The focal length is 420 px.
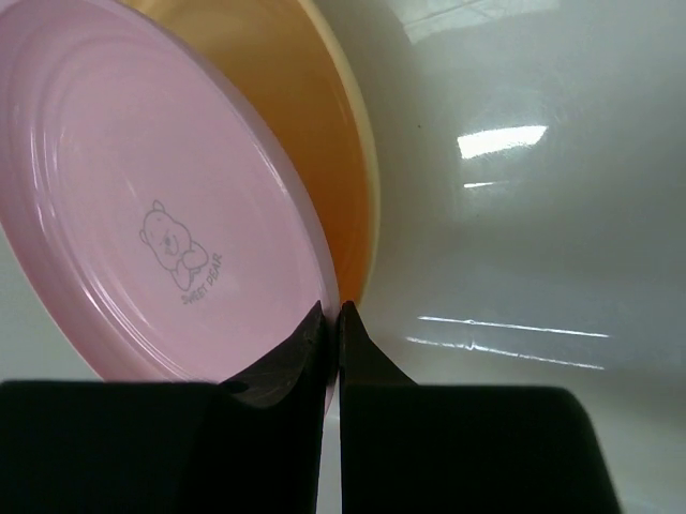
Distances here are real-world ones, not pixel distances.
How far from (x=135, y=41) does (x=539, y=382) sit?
189 mm

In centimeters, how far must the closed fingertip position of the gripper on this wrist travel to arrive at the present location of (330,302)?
1.4

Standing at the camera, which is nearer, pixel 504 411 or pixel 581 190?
pixel 504 411

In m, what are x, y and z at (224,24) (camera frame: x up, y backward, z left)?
(0.100, -0.182, 0.056)

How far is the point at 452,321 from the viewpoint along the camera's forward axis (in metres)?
0.170

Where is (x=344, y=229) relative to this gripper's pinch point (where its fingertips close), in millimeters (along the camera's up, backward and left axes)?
(30, -34, -2)

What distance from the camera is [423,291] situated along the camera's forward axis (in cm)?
17.3

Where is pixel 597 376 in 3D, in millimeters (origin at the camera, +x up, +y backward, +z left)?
(-43, -145, -85)

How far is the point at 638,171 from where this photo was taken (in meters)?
0.120

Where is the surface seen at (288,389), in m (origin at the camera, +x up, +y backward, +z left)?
(-0.023, -0.071, 0.011)

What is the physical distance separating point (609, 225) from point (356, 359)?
0.092m

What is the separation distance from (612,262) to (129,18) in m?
0.173

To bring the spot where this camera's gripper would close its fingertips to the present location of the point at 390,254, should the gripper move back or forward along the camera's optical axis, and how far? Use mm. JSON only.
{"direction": "forward", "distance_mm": 27}

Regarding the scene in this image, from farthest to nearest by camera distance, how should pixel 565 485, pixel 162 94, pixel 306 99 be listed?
pixel 306 99
pixel 162 94
pixel 565 485

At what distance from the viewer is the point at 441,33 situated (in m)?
0.138

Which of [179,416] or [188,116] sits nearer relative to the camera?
[179,416]

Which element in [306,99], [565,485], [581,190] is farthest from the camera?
[306,99]

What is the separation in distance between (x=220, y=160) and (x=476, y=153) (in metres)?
0.090

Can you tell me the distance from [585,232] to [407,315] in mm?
77

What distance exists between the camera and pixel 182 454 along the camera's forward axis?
30 millimetres

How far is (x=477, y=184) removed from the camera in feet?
0.482

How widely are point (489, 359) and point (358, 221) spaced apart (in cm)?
7.7

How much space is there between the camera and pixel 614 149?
0.398 feet

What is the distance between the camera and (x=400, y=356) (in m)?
0.190

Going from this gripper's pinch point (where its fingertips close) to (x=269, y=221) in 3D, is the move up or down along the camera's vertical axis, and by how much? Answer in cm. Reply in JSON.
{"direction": "up", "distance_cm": 3.1}

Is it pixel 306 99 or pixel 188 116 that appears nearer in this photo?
pixel 188 116

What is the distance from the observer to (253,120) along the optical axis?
5.04 inches
